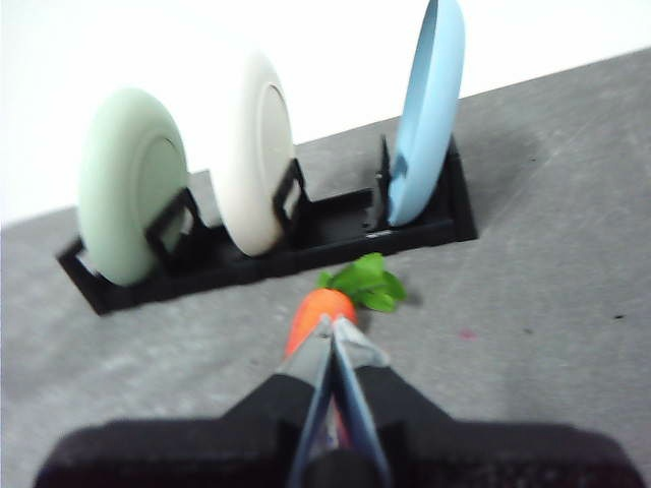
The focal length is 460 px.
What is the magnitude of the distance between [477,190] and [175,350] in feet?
1.046

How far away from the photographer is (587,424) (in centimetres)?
22.8

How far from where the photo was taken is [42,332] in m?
0.489

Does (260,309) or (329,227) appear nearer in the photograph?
(260,309)

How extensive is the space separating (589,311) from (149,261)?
0.380 metres

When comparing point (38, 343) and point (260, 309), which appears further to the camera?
point (38, 343)

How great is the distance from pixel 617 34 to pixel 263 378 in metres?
0.680

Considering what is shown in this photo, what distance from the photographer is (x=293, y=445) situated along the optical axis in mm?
70

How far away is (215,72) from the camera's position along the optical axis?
339 mm

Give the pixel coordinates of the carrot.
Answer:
(317, 310)

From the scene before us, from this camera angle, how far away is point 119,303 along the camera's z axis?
1.551 ft

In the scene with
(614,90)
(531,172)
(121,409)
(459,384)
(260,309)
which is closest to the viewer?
(459,384)

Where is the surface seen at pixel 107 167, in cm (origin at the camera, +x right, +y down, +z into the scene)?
(-18.7, -6.2, 38.1)

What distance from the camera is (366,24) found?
0.678 metres

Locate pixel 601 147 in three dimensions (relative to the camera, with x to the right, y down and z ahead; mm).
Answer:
(263, -93, 453)

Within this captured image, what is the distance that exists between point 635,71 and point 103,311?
702 mm

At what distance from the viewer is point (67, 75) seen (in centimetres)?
75.7

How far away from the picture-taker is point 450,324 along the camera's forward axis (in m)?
0.313
